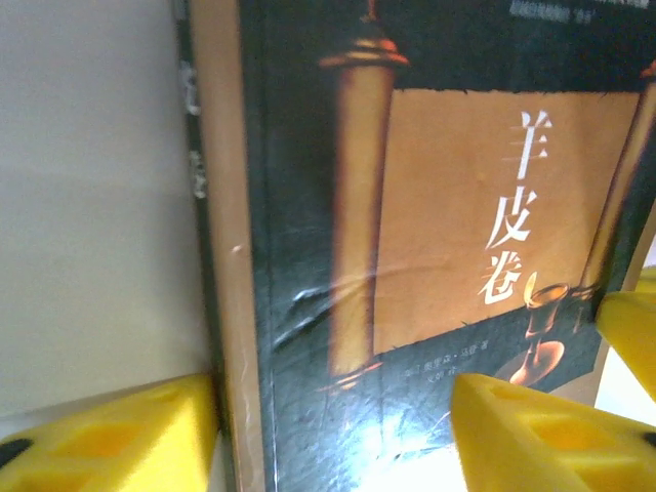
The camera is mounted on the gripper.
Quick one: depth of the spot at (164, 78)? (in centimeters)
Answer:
6.2
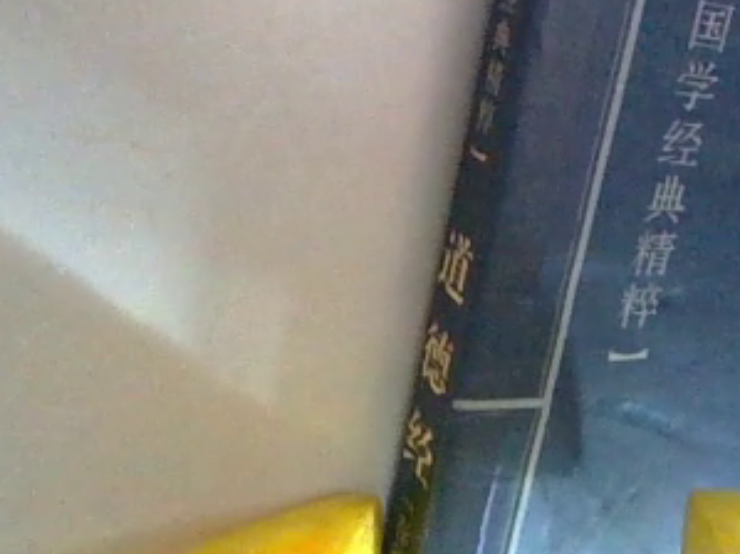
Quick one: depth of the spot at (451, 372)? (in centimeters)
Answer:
8.3
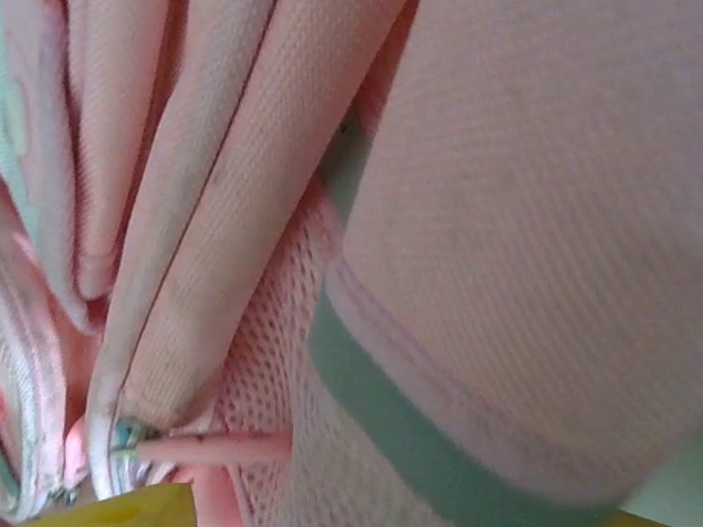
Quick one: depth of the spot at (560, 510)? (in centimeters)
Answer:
6.4
